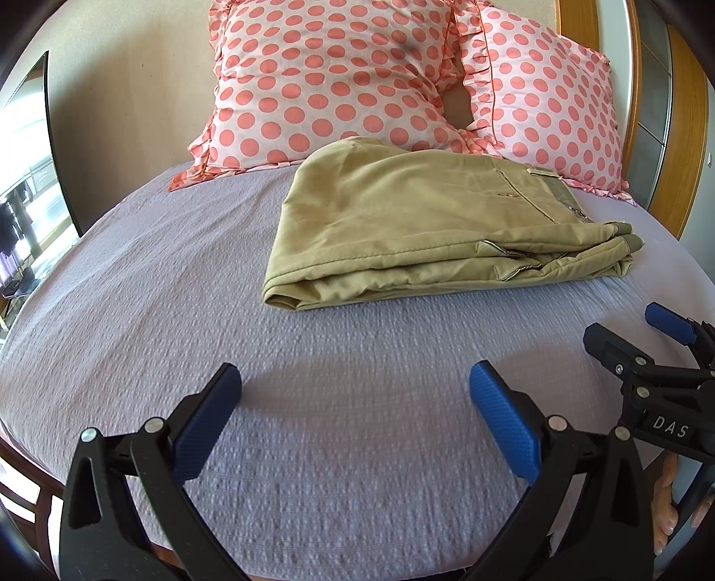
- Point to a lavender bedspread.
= (178, 313)
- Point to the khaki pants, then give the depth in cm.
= (420, 224), 17 centimeters
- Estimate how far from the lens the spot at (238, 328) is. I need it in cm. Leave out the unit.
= 14
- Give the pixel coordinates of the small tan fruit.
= small tan fruit not visible
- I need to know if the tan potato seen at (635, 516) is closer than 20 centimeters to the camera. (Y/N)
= no tan potato visible
